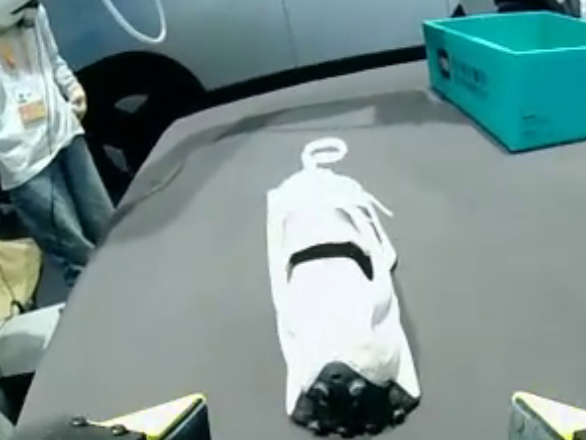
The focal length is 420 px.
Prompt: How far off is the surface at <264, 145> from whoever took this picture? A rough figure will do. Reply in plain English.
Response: Somewhere near 75 cm.

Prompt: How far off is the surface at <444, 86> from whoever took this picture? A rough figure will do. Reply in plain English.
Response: Somewhere near 72 cm.

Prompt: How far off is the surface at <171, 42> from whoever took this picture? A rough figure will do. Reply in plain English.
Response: Somewhere near 248 cm.

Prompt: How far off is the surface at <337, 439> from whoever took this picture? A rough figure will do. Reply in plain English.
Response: Somewhere near 25 cm.

